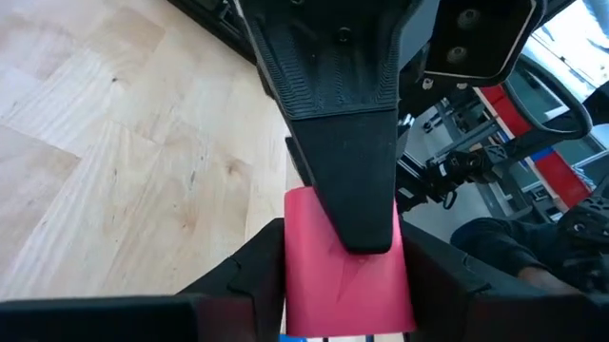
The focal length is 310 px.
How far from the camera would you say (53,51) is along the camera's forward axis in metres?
0.247

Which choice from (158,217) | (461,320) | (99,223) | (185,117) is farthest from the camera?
(185,117)

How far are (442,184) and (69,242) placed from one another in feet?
2.233

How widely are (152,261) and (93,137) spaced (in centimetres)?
10.6

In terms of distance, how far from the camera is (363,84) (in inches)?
3.16

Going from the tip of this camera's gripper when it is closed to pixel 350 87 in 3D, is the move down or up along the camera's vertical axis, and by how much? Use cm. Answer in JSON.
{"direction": "up", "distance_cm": 4.2}

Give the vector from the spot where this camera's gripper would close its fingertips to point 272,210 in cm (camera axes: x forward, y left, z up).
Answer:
(21.6, 4.6, -1.9)

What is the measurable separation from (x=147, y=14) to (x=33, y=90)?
183 mm

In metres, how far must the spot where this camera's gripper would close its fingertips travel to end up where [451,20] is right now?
0.109

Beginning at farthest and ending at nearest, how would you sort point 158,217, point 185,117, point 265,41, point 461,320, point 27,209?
point 185,117, point 158,217, point 27,209, point 265,41, point 461,320

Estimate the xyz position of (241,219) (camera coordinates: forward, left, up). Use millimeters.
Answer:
(289, 62, -43)

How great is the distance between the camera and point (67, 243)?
185 mm

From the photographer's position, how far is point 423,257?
0.078m

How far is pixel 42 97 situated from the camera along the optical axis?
0.724ft

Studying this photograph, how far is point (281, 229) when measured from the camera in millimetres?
95

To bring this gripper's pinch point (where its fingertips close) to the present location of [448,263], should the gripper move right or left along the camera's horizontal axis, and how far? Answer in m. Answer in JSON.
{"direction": "right", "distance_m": 0.022}

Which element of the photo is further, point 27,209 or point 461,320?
point 27,209

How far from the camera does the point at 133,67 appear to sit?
0.296m

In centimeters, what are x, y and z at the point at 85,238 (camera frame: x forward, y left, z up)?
(19.3, 14.0, -4.1)

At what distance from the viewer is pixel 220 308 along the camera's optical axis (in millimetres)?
48

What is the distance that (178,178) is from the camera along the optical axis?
0.266 metres

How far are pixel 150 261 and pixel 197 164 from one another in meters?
0.103

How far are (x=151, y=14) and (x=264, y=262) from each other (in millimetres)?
395

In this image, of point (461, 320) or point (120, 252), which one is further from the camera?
point (120, 252)

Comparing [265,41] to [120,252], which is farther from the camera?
[120,252]

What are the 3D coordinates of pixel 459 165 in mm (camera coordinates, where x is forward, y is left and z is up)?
(677, -335, 19)

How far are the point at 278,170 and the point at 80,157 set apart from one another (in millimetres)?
199
